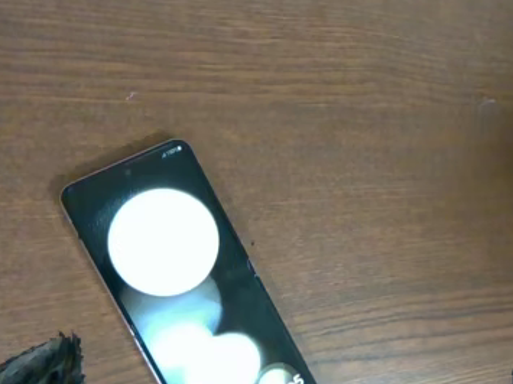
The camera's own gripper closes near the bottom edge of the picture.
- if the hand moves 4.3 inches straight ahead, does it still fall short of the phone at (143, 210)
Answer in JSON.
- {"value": true}
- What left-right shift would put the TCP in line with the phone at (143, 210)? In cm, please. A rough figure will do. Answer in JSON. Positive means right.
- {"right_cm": -8}
